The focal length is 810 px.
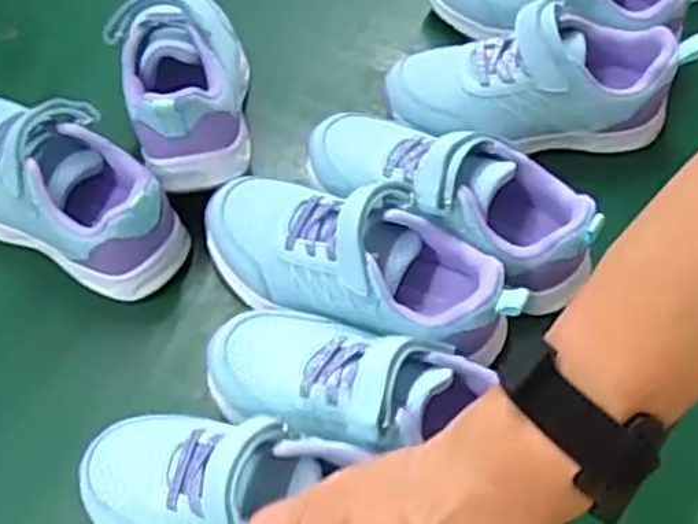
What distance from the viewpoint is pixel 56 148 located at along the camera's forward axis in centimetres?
49.0

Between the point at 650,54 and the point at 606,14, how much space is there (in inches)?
1.59

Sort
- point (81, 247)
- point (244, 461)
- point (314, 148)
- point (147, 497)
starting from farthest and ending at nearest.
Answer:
point (314, 148)
point (81, 247)
point (147, 497)
point (244, 461)

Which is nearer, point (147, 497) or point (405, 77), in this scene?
point (147, 497)

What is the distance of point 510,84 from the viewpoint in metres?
0.511

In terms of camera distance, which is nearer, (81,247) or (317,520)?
(317,520)

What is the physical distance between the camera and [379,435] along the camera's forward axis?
363mm

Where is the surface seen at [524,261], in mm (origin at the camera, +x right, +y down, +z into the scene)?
(97, 0, 445)

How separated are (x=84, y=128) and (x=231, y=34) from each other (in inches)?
5.92

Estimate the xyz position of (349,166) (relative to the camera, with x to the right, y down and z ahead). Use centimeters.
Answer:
(0.0, -5.9, 50.0)

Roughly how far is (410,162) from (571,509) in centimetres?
24.2

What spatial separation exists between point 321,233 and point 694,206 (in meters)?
0.229

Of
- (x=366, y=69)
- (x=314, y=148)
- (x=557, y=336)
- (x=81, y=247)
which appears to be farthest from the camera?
(x=366, y=69)

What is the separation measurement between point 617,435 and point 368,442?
0.125 meters

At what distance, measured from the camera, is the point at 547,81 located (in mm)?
500

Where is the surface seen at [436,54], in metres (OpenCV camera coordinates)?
(0.059, -0.139, 0.539)

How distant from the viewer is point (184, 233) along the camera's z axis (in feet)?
1.650

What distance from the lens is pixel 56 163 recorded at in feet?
1.613

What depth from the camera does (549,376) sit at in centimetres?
28.3

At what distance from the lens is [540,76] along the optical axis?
50.1 cm

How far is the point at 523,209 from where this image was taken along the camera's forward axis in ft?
1.634

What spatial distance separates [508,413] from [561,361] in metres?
0.028

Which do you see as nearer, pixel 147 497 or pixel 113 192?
pixel 147 497
